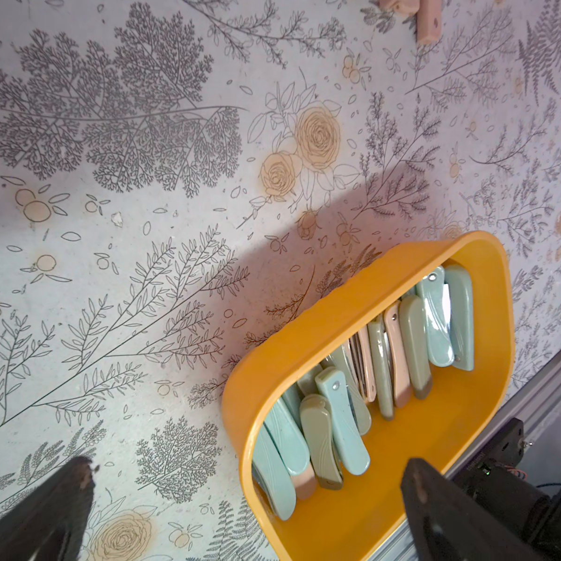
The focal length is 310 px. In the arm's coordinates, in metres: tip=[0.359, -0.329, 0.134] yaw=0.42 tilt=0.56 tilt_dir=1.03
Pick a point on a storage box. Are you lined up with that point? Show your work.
Storage box: at (339, 524)
Spot straight below the gripper: (168, 346)
Error right in the picture ≈ 0.117 m
Error up in the picture ≈ -0.141 m
Picture right, in the arm's axes = (cos(yaw), sin(yaw)) = (cos(0.42), sin(0.42)) = (0.913, 0.408)
Picture up, in the arm's axes = (-sin(yaw), cos(yaw)) = (-0.408, 0.913)
Move = error right * picture right + error up * picture up = 0.117 * (0.913, 0.408) + (-0.141) * (-0.408, 0.913) = (0.164, -0.081) m
New position = tip + move = (0.359, -0.329) + (0.164, -0.081) = (0.523, -0.410) m
Distance to move = sqrt(0.164^2 + (-0.081)^2) = 0.183 m
Lined up (within 0.02 m)? 0.183 >= 0.02, so no
